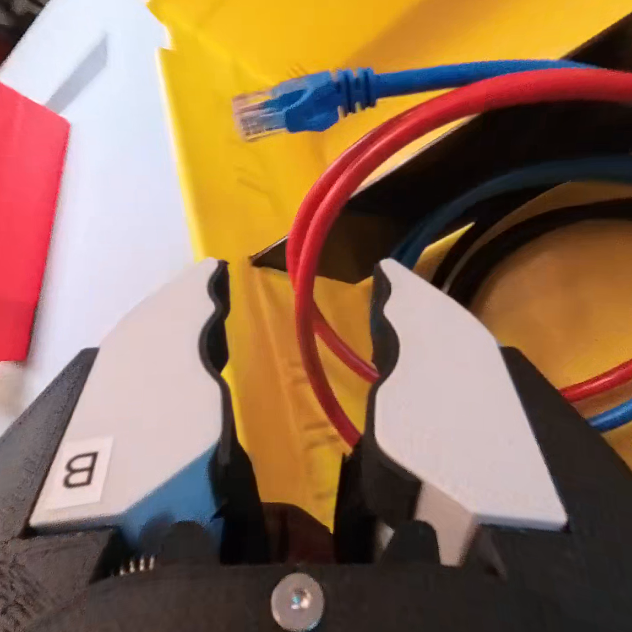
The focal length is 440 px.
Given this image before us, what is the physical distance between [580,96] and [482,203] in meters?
0.071

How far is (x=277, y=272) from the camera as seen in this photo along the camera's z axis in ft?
0.600

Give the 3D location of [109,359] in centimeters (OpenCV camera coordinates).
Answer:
(-4.1, 0.8, 8.8)

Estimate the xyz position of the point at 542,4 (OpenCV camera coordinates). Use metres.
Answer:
(0.102, -0.141, 0.197)

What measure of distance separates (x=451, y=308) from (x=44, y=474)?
86mm

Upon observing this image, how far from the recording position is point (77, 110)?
465 millimetres

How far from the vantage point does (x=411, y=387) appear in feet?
0.275

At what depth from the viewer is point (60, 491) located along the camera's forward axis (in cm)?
6.5

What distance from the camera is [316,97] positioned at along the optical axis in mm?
113

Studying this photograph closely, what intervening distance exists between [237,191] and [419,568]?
164 mm

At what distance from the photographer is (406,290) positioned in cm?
11.0

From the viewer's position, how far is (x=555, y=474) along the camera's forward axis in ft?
0.227

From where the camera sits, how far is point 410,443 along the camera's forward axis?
0.241 ft

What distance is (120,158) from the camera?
15.80 inches

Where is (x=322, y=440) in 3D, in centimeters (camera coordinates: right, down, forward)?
(0.2, 4.4, 16.3)
